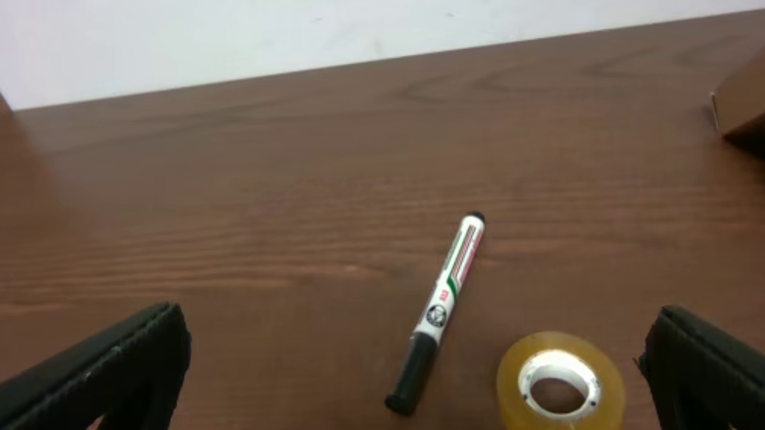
From the wrist camera view, is the tape roll at pixel 555,356 on the gripper's left side?

No

In the wrist-mounted camera's picture, how far above or below the tool's aim does the tape roll at pixel 555,356 appear?

11.3 cm down

relative position of the black-capped white marker at pixel 427,334 wrt fingertips in gripper coords

0.9 cm to the right, 12.5 cm down, 12.2 cm forward

Along the gripper's pointing direction, would the tape roll at pixel 555,356 lie beyond a 20 cm advance?

No

